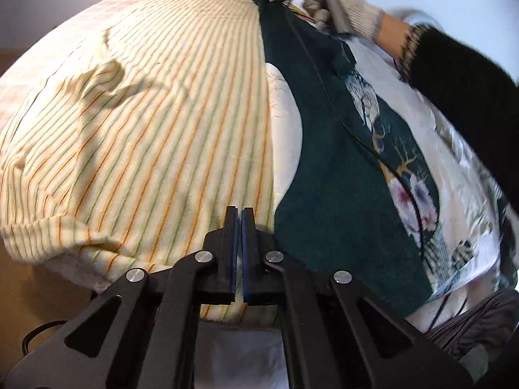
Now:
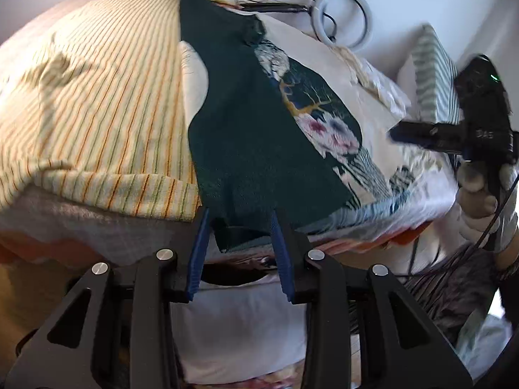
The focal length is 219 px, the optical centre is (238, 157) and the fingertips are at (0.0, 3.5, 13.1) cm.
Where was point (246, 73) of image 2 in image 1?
[340, 118]
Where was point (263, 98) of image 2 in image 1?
[358, 157]
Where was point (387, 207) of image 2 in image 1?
[444, 288]
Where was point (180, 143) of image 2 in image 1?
[267, 224]
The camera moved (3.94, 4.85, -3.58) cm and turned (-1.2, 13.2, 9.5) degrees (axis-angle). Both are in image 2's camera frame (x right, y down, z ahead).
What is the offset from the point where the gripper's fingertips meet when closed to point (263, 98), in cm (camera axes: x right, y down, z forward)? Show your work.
Same point in image 1: (358, 157)
Lens distortion: noticeable, but triangulation still works here
With the camera's turn undone = (358, 157) rotated by (1.2, -13.2, -9.5) degrees = (297, 139)
Shift in y = 139 - 98 = 41 px
Pixels from centre = 139 - 157 = -18 px
Depth = (focal length * move down - pixels from centre * move ahead) / shift = (219 * 4.85 - (-18) * (-3.58)) / 41 = (1062.15 - 64.44) / 41 = 997.71 / 41 = 24.3 cm
Right of the camera ~ 2.9 cm
Down from the camera ~ -6.7 cm
Offset = (right, down, depth) - fingertips = (2.9, -6.7, 24.3) - (0.0, 3.5, 13.1) = (2.9, -10.2, 11.2) cm
Is that point where the fingertips would close? no
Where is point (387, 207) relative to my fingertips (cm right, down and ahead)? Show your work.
Same point in image 1: (444, 288)
Lens distortion: too large to triangulate
Estimated depth ~ 22.1 cm
Right of the camera ~ 18.7 cm
Down from the camera ~ 6.2 cm
Offset = (right, down, depth) - fingertips = (18.7, 6.2, 22.1) - (0.0, 3.5, 13.1) = (18.7, 2.7, 9.0) cm
Is that point where the fingertips would close? no
